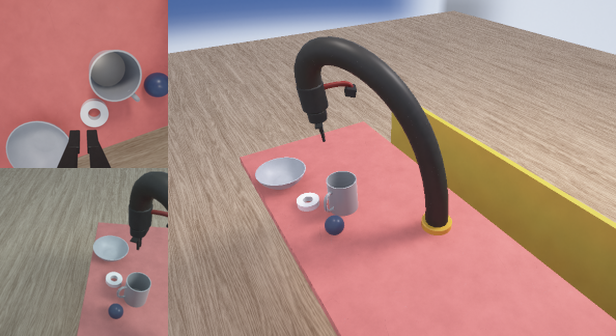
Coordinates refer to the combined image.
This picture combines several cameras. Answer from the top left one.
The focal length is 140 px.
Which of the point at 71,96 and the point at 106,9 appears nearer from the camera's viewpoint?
the point at 106,9

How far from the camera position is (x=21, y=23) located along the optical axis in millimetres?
333

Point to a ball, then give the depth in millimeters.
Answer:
[157, 84], 302 millimeters

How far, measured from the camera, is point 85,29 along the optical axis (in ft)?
1.089

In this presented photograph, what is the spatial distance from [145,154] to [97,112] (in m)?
1.021

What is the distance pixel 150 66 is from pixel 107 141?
225mm

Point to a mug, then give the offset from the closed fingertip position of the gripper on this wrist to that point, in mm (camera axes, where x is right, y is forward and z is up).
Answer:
(115, 75), offset (76, 202, 71)

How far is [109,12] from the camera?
323mm

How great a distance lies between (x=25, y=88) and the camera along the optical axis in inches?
14.47

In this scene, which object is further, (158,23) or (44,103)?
(44,103)

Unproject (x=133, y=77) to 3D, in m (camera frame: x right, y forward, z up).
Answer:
(0.096, 0.282, 0.013)

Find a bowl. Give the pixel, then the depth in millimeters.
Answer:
[36, 145], 399 millimeters

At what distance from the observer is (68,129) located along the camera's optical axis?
39.0 centimetres

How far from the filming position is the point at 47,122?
33.6 centimetres

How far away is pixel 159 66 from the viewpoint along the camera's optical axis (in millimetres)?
346

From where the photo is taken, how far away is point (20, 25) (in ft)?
1.095

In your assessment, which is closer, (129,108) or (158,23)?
(158,23)

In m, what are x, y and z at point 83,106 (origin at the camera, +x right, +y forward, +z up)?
(-0.002, 0.354, -0.055)

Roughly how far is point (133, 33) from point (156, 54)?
0.245ft

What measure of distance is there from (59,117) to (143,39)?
284mm
